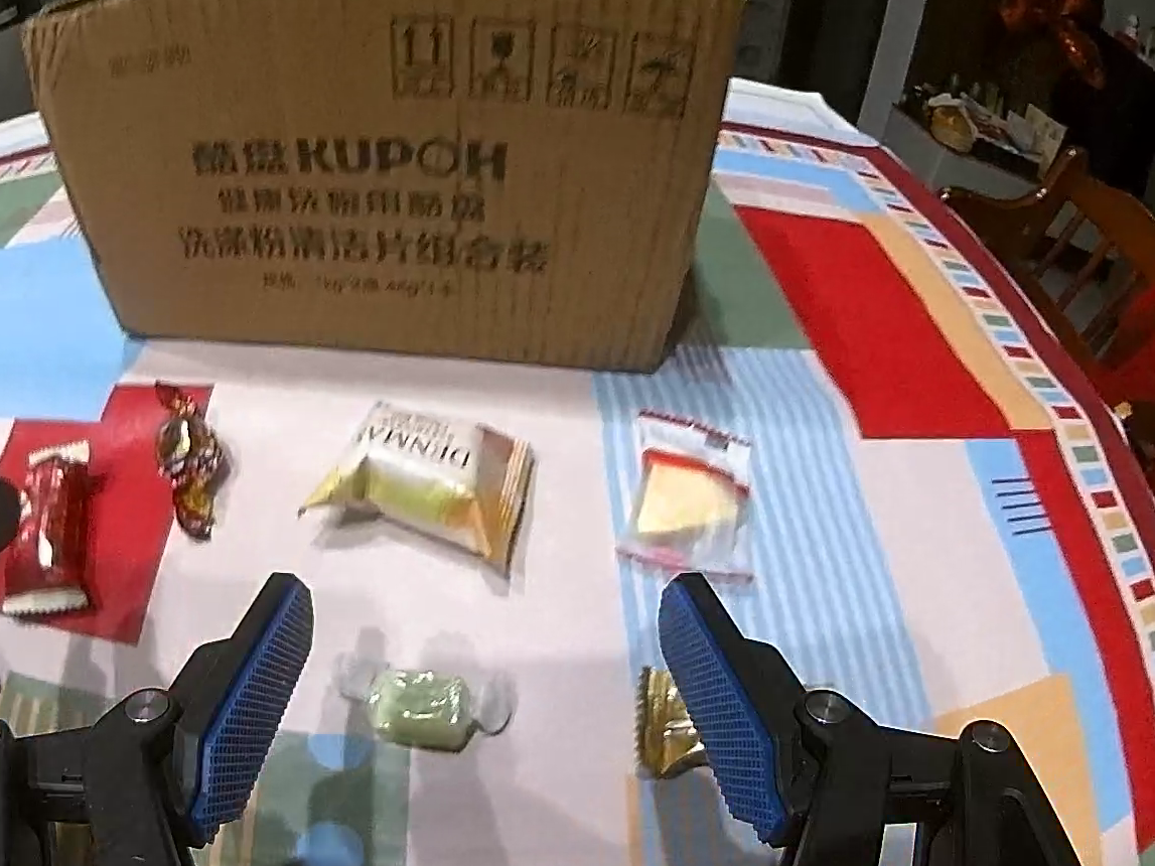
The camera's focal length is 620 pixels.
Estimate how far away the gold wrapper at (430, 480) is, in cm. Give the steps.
Physical size ≈ 5.5 cm
Opposite edges: (345, 455), (523, 507)
Size in the image = √((523 - 345)² + (507 - 455)²) = 185 px
Distance from the camera = focal length × physical size / size in the image = 620 × 5.5 / 185 = 18.4 cm
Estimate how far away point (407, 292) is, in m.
0.215
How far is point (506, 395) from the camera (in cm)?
22.8
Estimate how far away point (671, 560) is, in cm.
17.9
